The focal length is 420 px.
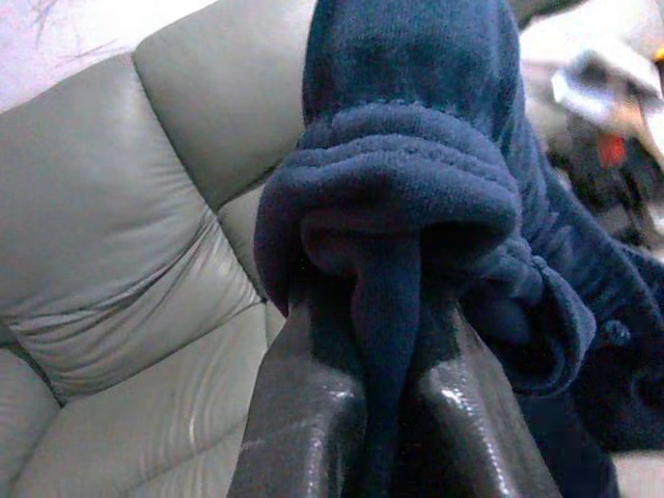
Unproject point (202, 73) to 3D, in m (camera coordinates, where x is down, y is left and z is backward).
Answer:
(-0.353, 0.266, -0.855)

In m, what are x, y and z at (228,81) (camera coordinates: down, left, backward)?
(-0.337, 0.214, -0.857)

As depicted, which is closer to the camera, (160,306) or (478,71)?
(478,71)

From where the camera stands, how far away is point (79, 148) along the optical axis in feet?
2.690

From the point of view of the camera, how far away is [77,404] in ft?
2.939

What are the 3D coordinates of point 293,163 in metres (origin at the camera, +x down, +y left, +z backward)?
(-0.015, 0.007, -0.075)

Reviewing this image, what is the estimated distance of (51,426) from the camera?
867 mm

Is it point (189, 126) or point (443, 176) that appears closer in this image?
point (443, 176)

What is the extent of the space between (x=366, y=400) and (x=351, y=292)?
1.8 centimetres

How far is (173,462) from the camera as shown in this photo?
690 mm

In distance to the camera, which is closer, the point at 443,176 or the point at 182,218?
the point at 443,176

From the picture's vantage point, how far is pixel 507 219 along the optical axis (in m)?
0.067

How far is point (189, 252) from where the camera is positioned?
91.9 cm

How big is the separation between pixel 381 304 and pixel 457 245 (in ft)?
0.060

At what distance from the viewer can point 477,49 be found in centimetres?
7.7

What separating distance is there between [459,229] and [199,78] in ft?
2.978

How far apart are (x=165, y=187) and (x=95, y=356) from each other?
38.3 cm

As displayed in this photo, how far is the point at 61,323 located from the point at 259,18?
0.743 metres

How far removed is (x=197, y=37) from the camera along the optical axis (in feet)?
2.797

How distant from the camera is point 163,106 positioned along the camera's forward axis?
87.5 centimetres
